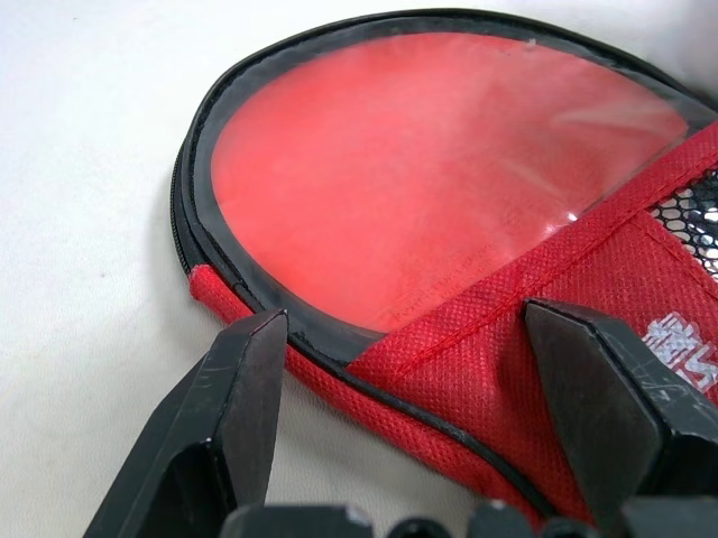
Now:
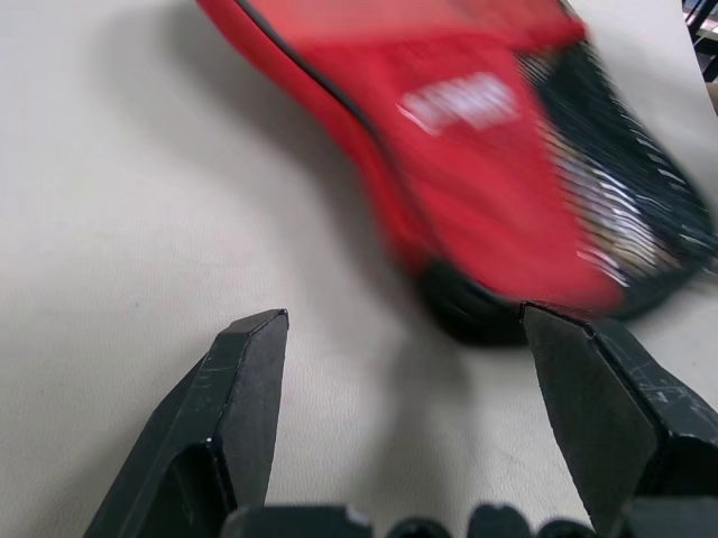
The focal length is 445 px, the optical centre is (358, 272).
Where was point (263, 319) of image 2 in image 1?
on the gripper
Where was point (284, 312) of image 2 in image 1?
on the gripper
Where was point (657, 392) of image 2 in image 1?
on the gripper
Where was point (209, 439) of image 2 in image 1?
on the gripper
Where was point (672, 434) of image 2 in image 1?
on the gripper
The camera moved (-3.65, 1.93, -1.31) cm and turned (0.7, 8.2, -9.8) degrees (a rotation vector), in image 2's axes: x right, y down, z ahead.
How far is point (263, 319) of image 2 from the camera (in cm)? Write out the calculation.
Same point in image 1: it moves with the camera, so can't triangulate
Depth by eye ~ 8.8 cm
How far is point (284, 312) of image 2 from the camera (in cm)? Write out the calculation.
Same point in image 1: it moves with the camera, so can't triangulate
Depth by eye ~ 9.6 cm
